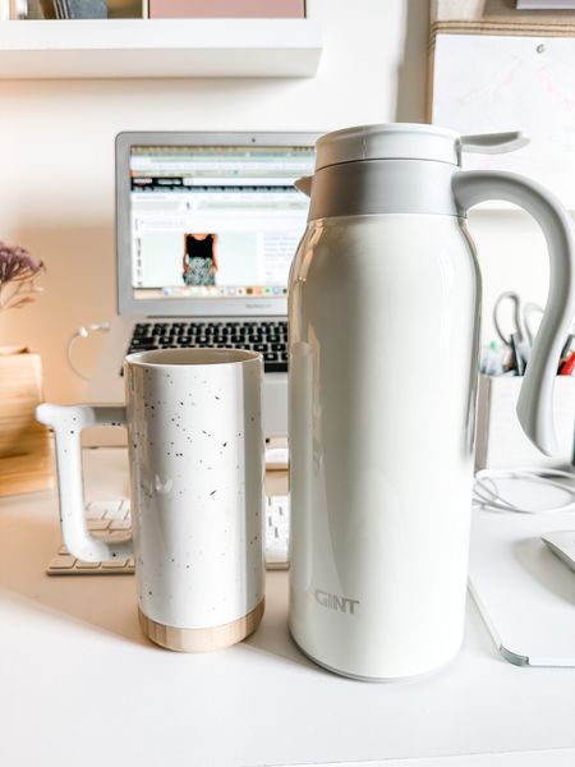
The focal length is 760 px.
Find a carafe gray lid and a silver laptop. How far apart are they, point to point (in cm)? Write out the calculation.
Carafe gray lid: at (408, 143), depth ≈ 41.7 cm
Silver laptop: at (207, 249), depth ≈ 80.8 cm
Gap across the image ≈ 15.1 cm
Depth gap = 80.8 - 41.7 = 39.1 cm
Total distance = sqrt(gap across the image^2 + depth gap^2) = sqrt(15.1^2 + 39.1^2) = 41.9 cm
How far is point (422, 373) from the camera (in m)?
0.417
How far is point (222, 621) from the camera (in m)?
0.463
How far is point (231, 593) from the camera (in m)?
0.463
